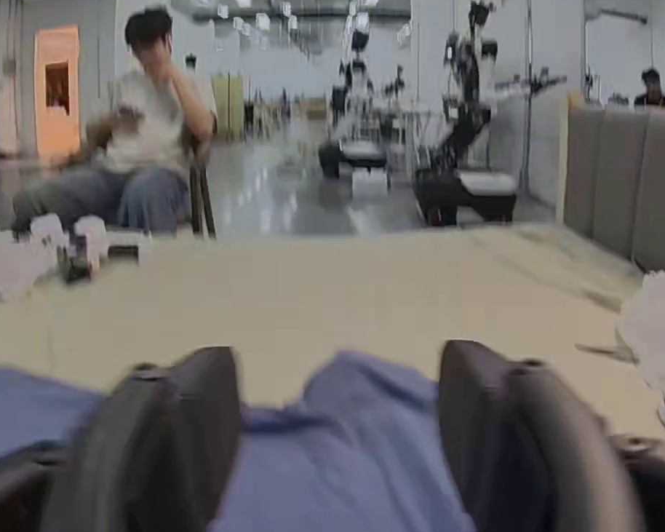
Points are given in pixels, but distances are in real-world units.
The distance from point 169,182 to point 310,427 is 1.13 m.
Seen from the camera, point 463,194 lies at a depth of 2.54 m.
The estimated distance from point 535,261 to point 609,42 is 8.44 m.
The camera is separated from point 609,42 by 6.13 m.
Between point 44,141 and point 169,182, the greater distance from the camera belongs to point 44,141.
